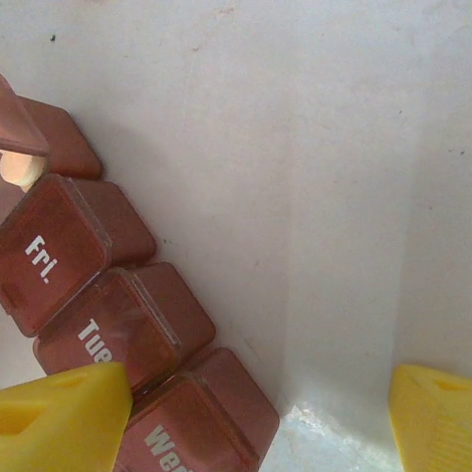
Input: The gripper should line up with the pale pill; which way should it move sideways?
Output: left
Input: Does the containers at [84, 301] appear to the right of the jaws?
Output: nope
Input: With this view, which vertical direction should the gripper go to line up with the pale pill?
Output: up
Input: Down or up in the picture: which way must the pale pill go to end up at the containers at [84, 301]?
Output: down
